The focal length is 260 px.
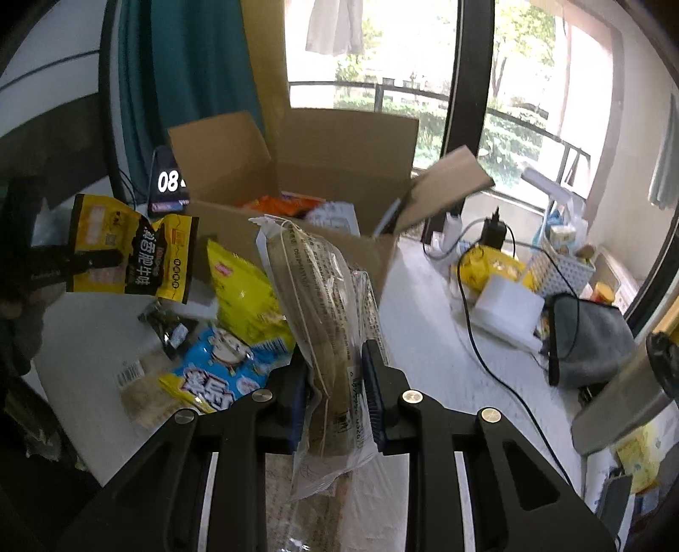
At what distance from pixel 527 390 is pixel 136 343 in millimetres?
515

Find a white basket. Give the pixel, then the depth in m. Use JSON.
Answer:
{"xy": [560, 268], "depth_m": 0.290}

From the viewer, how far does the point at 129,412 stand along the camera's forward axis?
17.5 cm

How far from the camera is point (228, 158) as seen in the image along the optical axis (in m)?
0.371

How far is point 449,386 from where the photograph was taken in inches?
10.28

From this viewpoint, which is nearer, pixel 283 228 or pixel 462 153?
pixel 283 228

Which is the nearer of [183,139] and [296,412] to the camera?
[296,412]

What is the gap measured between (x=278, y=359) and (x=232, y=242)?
0.475 ft

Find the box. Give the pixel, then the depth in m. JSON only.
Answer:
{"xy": [340, 170], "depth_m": 0.454}

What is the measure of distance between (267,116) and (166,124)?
29.9 cm

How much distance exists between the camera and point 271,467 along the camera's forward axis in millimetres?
168

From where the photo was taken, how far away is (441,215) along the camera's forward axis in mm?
494

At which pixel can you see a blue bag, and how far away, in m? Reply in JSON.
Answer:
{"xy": [221, 370], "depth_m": 0.226}

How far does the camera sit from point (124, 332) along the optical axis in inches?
10.96

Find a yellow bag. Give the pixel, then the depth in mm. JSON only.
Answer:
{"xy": [242, 293], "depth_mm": 230}

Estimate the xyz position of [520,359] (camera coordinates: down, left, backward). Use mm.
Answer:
(111, -252, -280)

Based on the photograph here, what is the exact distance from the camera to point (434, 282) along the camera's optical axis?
0.408 metres

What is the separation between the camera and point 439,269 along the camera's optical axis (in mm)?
437

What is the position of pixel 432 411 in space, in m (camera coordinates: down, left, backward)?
(0.040, -0.029, -0.067)

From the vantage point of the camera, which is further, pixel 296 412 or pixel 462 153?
pixel 462 153

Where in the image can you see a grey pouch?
(594,340)

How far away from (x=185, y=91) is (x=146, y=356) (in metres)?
0.541
